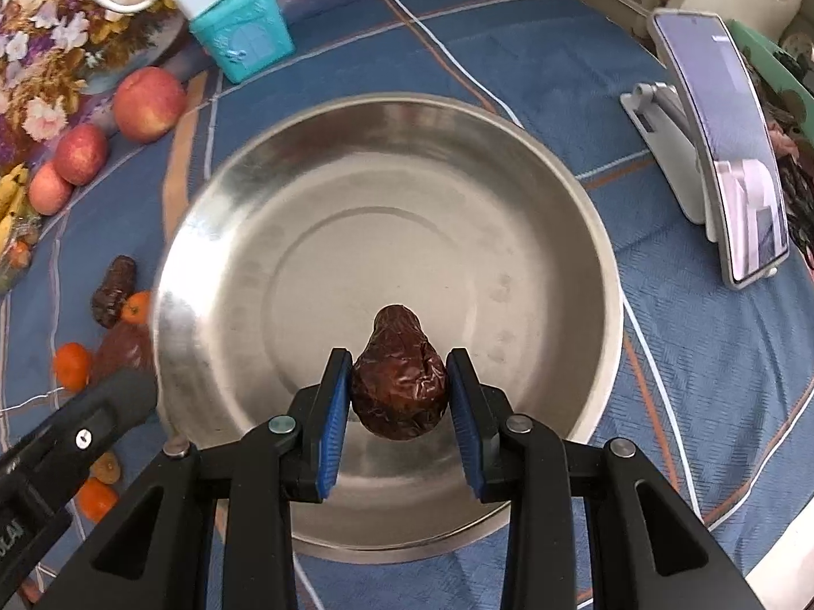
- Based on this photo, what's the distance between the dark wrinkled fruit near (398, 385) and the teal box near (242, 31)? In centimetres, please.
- 31 centimetres
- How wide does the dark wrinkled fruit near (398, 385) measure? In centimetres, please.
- 3 centimetres
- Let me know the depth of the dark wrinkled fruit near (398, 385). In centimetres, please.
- 10 centimetres
